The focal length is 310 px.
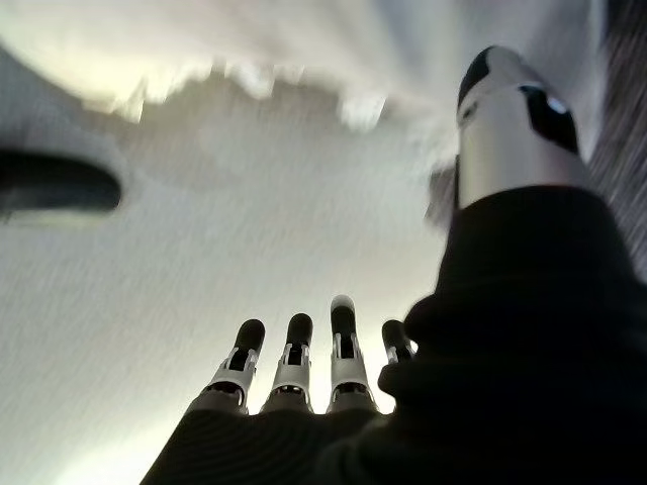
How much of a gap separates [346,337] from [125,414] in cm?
49.7

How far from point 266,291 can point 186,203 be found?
18.4cm

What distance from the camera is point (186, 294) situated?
0.421m

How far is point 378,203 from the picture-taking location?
516mm

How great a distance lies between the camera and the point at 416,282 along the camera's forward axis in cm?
67.1

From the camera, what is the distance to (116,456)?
0.490 meters

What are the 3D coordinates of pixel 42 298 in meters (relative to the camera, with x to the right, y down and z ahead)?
(-0.302, 0.055, 0.339)

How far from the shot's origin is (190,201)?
368 mm

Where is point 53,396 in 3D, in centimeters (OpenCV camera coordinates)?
(-34.1, 18.9, 39.5)

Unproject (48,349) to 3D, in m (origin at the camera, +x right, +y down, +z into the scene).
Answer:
(-0.321, 0.119, 0.366)

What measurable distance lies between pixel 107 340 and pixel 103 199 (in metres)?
0.187

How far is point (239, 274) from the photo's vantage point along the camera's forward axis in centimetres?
44.8

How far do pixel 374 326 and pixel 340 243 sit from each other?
0.252 m

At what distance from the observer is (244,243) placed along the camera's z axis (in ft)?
1.403

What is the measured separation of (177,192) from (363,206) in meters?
0.276

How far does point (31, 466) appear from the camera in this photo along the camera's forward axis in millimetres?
422

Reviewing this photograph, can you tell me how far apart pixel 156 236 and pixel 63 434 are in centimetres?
31.9

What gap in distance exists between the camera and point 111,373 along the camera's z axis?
1.380ft
